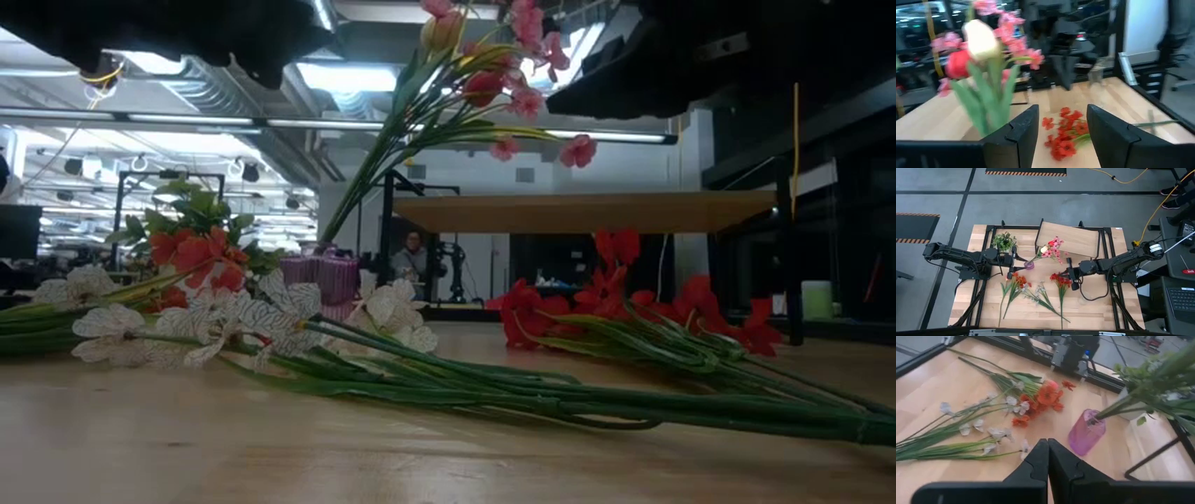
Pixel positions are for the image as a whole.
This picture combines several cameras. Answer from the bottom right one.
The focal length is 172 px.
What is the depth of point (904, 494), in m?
0.209
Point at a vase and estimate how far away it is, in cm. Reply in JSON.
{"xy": [1085, 433], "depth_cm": 29.9}
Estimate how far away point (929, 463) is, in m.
0.243
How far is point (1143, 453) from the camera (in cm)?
39.6
